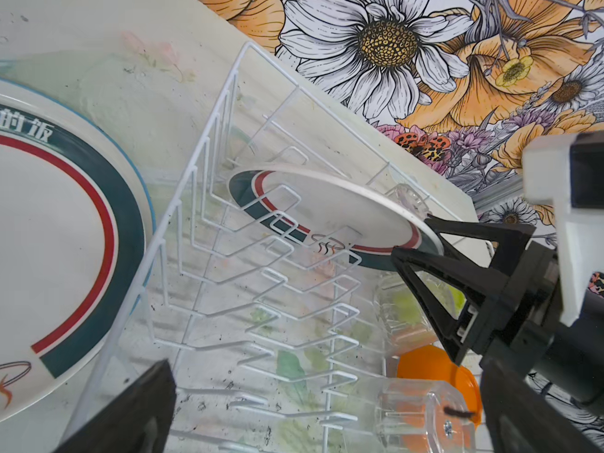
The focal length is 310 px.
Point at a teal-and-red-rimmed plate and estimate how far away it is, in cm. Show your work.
Location: (23, 207)
Opposite edges: (25, 87), (25, 407)
Size in pixels = 407 - 87 = 320 px
Real size ≈ 19.6 cm
Depth = focal length × real size / size in pixels = 310 × 19.6 / 320 = 19.0 cm
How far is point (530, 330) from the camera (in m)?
0.160
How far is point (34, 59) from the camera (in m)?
0.268
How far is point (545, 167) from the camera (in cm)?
15.7
